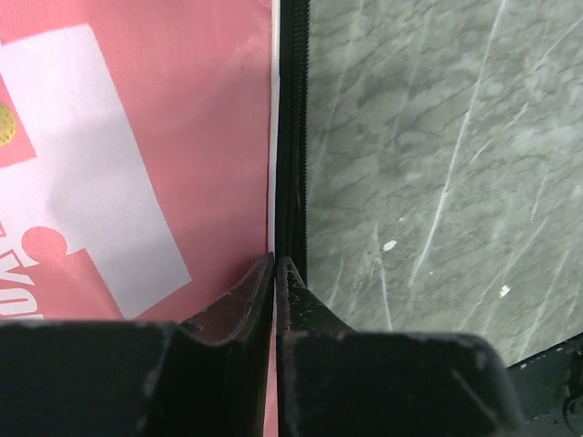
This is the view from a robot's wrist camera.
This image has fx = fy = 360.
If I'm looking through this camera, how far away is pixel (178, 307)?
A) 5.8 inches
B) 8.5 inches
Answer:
A
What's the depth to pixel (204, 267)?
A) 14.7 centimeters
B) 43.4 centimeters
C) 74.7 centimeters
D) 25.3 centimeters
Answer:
A
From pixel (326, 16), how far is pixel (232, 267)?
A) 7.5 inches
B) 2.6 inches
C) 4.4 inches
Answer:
C
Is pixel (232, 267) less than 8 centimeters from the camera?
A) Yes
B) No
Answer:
B
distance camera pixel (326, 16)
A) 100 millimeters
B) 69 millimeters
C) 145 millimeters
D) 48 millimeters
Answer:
C
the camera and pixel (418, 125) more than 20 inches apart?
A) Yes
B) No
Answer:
B
